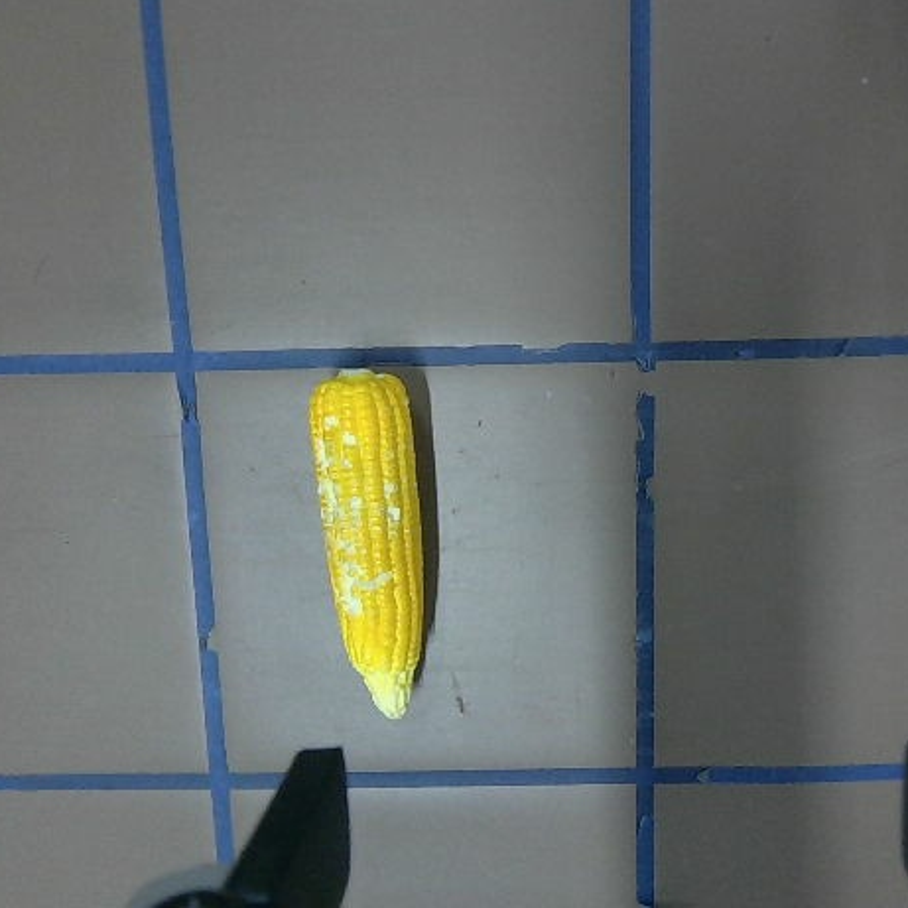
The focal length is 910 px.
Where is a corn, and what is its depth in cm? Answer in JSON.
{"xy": [359, 410], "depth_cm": 42.8}
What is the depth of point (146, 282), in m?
0.466
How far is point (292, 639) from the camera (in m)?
0.500
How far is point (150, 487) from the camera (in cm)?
48.5
